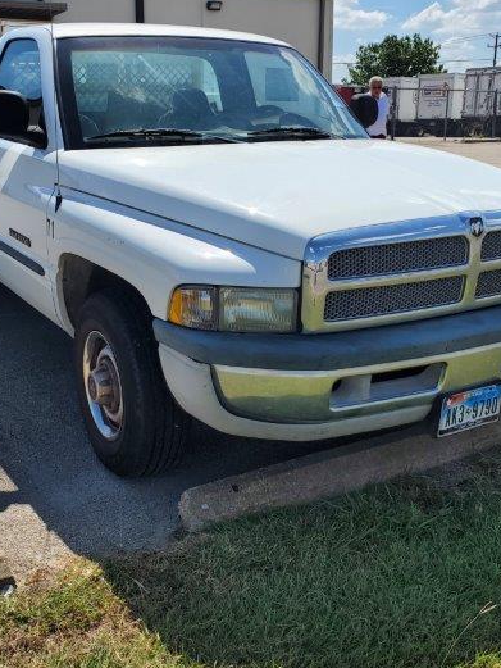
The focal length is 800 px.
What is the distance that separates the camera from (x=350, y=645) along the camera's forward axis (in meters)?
2.54

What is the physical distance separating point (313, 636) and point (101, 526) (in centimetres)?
109

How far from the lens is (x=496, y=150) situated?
82.0 feet

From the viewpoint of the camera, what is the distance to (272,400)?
2.86 metres

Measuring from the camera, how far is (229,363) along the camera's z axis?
279 centimetres

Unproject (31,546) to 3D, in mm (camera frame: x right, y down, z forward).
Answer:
(-861, 835, 3121)

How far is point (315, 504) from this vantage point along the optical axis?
10.8 feet

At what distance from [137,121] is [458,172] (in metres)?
1.56

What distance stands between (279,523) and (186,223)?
1229 mm

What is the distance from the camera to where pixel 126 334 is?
3268mm

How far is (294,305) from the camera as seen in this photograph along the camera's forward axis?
2.80 meters

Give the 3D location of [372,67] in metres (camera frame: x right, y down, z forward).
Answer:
(8.52, -18.68, 55.75)

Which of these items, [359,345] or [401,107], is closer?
[359,345]

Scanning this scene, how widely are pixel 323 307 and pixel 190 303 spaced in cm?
48

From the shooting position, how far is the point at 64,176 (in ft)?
12.2

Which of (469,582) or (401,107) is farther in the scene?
(401,107)

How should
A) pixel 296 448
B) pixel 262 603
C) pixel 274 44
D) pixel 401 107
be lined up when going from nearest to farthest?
pixel 262 603
pixel 296 448
pixel 274 44
pixel 401 107

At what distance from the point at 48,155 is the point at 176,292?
4.72 feet

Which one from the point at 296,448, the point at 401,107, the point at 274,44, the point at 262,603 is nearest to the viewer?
the point at 262,603

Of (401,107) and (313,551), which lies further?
(401,107)

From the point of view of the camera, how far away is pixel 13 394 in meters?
4.60

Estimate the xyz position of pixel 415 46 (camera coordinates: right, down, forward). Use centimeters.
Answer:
(1153, -2005, 5563)

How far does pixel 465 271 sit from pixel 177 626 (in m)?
1.66
